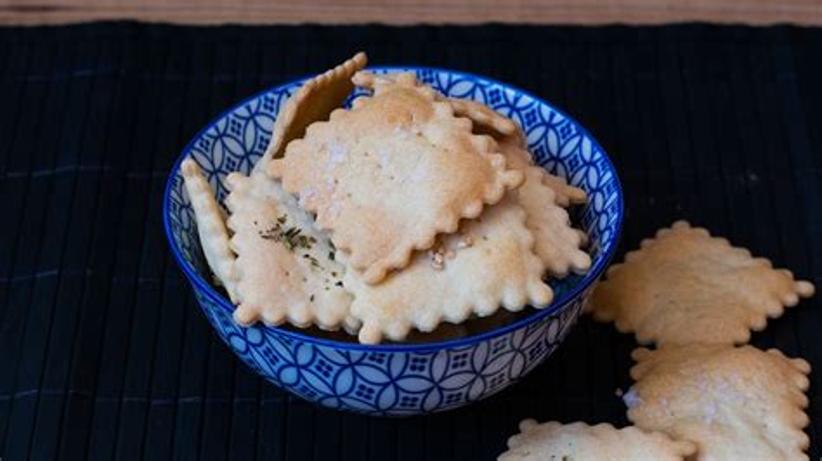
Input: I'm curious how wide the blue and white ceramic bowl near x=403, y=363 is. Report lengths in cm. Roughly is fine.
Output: 14 cm
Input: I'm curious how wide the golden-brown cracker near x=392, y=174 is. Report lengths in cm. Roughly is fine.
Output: 6 cm
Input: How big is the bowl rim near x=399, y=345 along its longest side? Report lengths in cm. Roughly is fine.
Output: 15 cm
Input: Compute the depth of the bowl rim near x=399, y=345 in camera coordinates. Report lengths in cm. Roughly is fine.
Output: 56 cm
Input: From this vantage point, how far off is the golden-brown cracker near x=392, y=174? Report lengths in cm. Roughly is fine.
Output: 58 cm
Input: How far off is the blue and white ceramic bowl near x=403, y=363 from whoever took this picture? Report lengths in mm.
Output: 562 mm
